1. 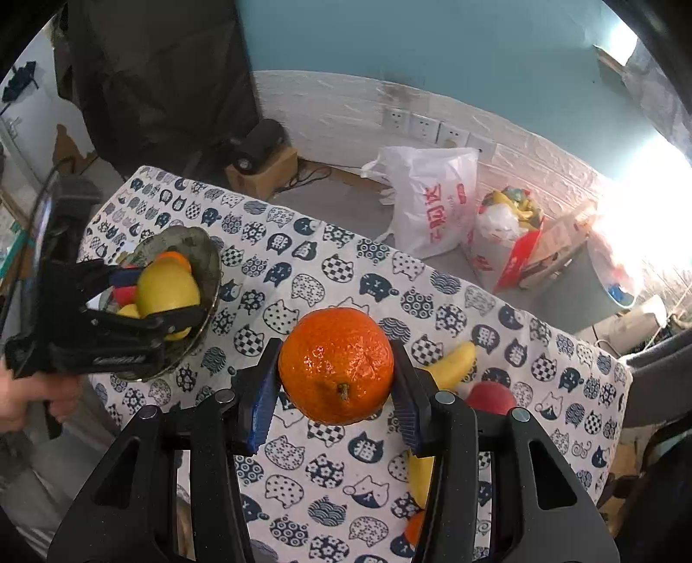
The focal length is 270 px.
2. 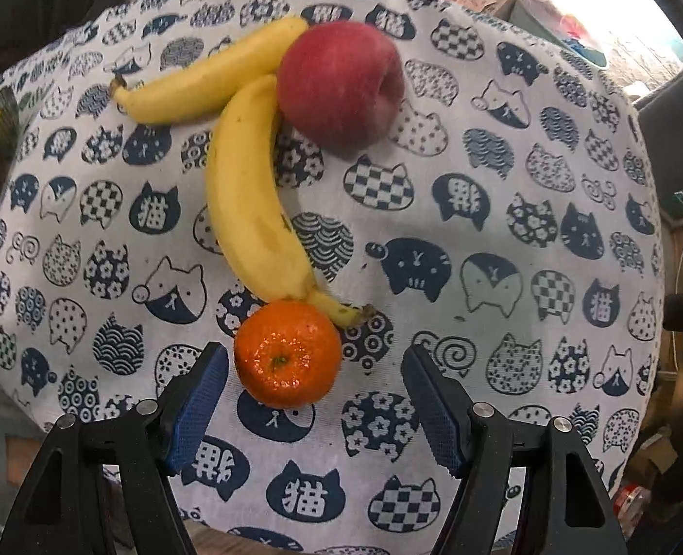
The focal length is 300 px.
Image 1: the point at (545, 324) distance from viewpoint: 26.9 cm
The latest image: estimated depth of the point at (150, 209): 15.5 cm
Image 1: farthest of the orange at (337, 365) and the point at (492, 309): the point at (492, 309)
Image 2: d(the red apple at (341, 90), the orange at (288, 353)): 11.1 cm
